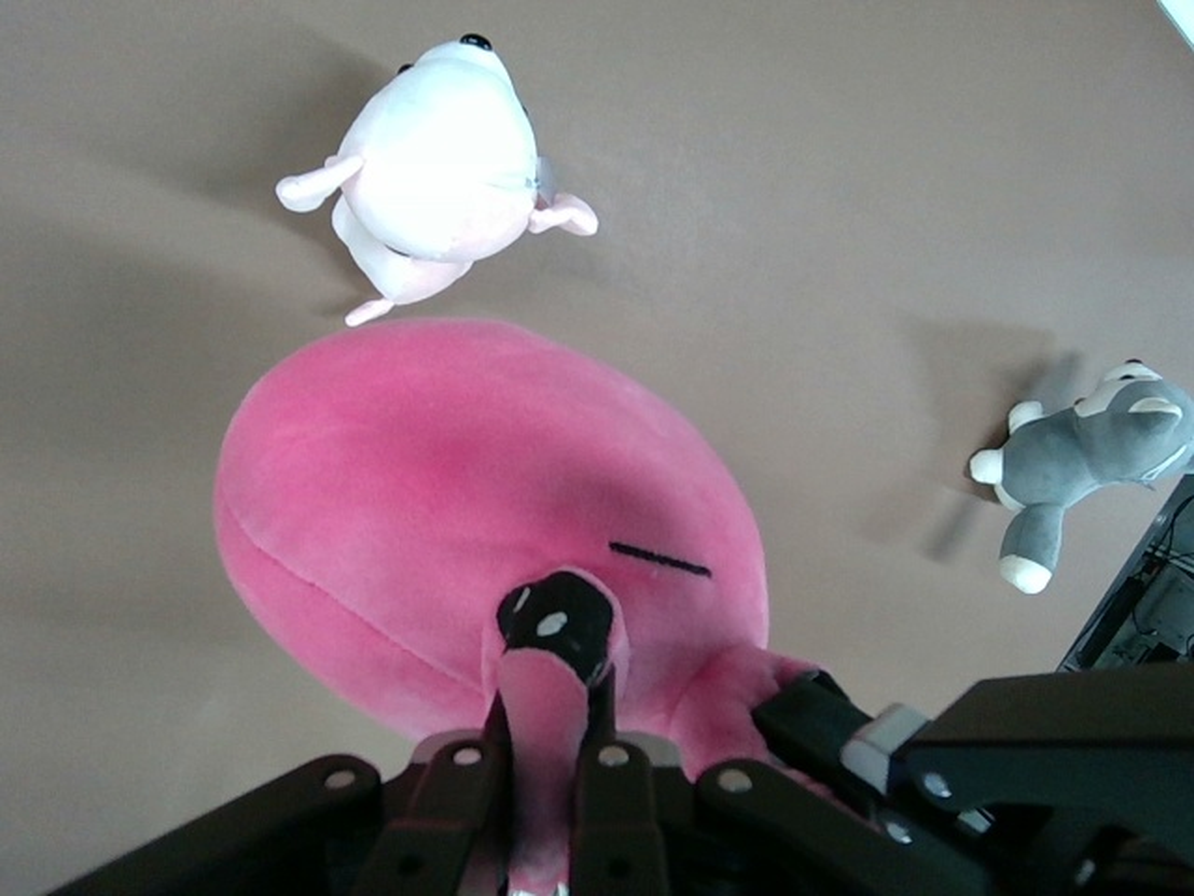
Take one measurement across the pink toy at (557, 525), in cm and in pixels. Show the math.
Actual size ≈ 11.2 cm
Edge pixels: (368, 711), (675, 411)
Apparent size = √((675 - 368)² + (711 - 411)²) = 429 px
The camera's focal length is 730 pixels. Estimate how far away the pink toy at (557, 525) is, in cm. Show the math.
Distance = focal length × actual size / apparent size = 730 × 11.2 / 429 = 19.1 cm
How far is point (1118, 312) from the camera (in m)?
0.825
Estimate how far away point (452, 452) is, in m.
0.181
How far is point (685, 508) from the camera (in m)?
0.186
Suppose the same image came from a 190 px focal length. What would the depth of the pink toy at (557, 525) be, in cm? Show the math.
Distance = focal length × actual size / apparent size = 190 × 11.2 / 429 = 5.0 cm
